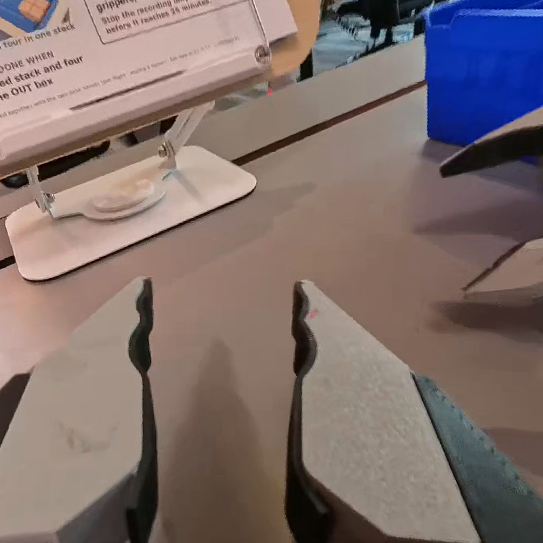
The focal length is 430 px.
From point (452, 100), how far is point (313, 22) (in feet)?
0.45

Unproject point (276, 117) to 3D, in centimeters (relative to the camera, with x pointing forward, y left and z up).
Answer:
(56.5, 0.1, 18.4)

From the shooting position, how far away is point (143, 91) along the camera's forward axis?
0.916ft

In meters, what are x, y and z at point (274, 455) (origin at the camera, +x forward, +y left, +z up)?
(0.190, 0.000, -0.084)

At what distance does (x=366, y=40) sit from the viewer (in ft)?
13.77

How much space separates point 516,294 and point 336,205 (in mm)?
208

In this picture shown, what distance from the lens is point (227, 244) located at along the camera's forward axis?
1.120 ft

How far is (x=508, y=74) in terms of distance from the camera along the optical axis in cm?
36.5

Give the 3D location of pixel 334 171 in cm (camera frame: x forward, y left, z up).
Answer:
(42.0, -5.2, 8.8)

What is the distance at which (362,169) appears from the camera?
41.5cm

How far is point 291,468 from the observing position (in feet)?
0.23

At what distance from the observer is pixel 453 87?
40.3cm

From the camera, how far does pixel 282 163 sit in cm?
45.0

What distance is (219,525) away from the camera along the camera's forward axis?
16.6 centimetres
